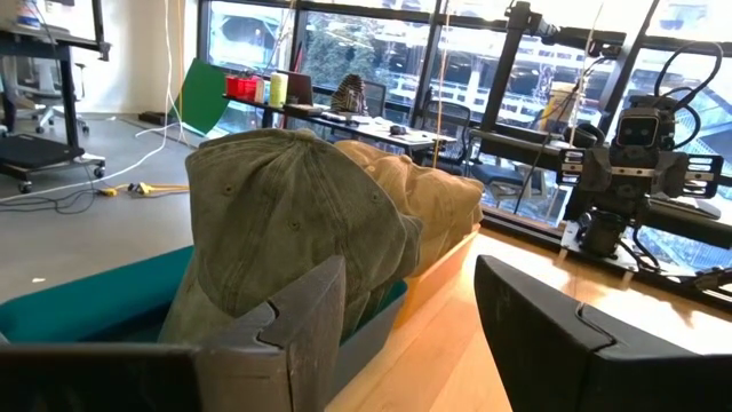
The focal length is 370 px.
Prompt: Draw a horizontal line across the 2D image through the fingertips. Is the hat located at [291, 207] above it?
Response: Yes

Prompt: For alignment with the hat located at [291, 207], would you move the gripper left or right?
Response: Left

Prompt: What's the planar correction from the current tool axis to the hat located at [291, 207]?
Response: Left: 66 mm / down: 32 mm

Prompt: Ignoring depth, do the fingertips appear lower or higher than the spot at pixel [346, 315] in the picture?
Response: Higher

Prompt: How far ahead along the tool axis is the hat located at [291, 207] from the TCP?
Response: Roughly 148 mm

